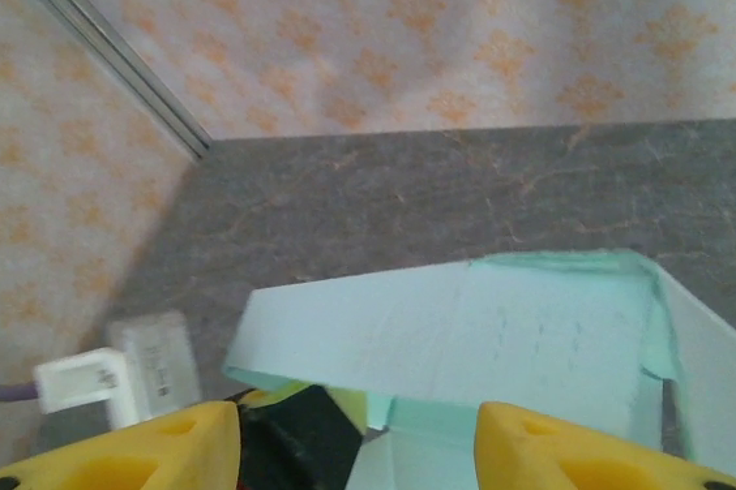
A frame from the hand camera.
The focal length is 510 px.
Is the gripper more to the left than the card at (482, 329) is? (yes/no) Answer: Yes
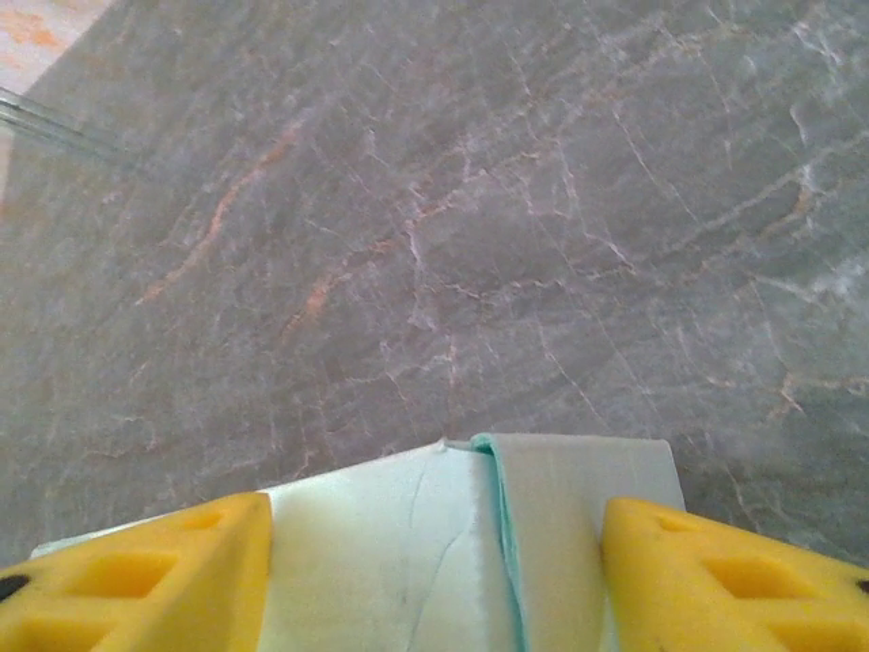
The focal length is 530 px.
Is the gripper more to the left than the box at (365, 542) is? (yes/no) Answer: No
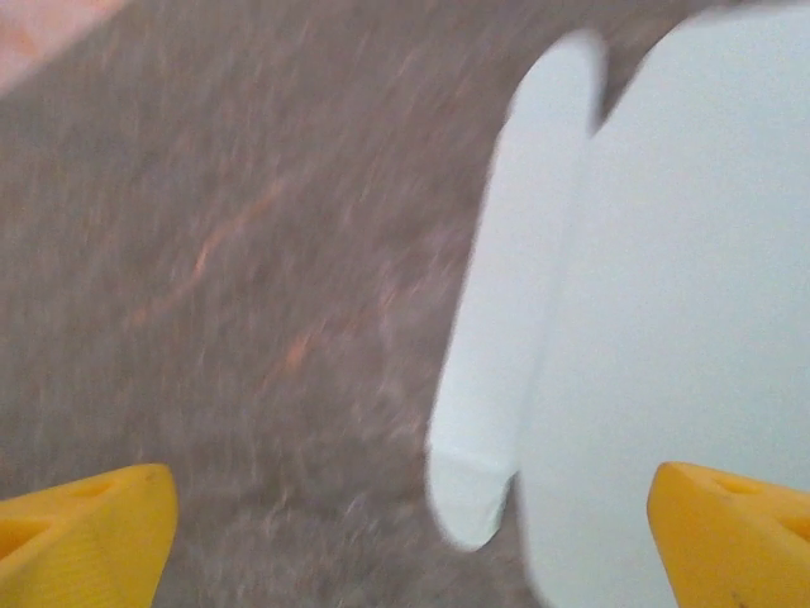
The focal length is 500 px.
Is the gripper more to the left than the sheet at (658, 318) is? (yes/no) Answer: Yes
